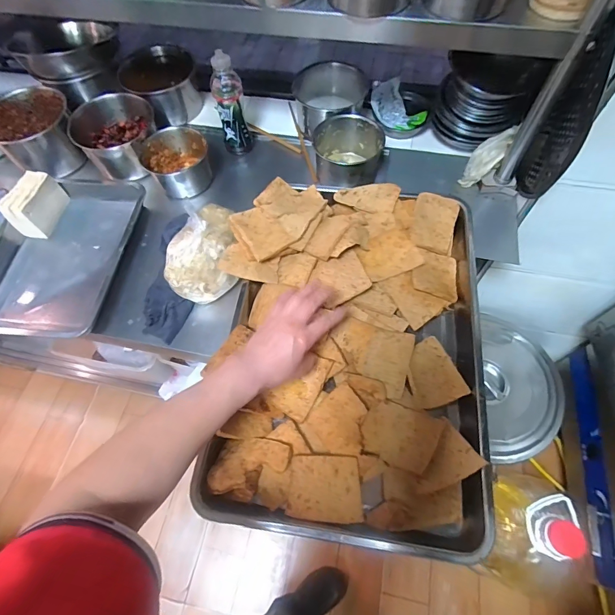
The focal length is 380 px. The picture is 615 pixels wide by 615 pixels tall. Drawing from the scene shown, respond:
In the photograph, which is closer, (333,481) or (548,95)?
(333,481)

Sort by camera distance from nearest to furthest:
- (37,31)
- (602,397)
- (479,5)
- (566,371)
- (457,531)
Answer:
(457,531) → (479,5) → (37,31) → (602,397) → (566,371)

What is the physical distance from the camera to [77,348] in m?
0.994

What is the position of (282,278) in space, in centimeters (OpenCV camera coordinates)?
(-4.3, -5.1, 66.3)

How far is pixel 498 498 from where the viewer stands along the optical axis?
46.64 inches

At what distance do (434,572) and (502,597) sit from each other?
203 millimetres

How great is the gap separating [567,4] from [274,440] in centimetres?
78.9

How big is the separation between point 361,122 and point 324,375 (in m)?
0.630

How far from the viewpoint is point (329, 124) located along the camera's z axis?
0.896 m

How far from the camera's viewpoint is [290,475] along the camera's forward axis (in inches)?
20.32

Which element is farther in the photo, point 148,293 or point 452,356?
point 148,293

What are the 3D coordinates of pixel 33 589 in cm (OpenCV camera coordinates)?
(-15.7, 16.2, 21.5)

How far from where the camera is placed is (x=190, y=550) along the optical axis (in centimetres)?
131.5

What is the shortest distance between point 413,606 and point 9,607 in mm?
1361

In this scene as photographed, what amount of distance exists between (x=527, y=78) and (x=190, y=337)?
89.3 cm

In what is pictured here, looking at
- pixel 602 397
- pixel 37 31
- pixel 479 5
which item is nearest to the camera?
pixel 479 5

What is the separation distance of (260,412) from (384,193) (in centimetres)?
45.5

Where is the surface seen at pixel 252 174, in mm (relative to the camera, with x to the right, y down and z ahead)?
(-149, -363, 1024)

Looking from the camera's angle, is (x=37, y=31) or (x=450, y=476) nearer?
(x=450, y=476)

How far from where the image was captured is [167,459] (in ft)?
1.195

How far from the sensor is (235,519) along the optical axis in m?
0.505

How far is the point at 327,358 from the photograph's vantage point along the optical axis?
57.7 centimetres

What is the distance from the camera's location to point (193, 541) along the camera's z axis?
4.369 ft
